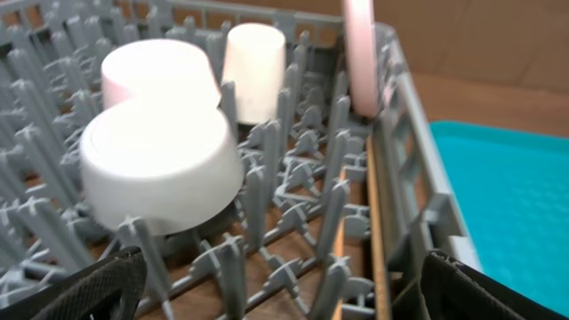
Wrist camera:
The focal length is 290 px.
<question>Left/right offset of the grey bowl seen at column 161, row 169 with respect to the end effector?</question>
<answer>left: 7.2 cm</answer>
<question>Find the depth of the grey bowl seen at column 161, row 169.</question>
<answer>about 16.9 cm</answer>
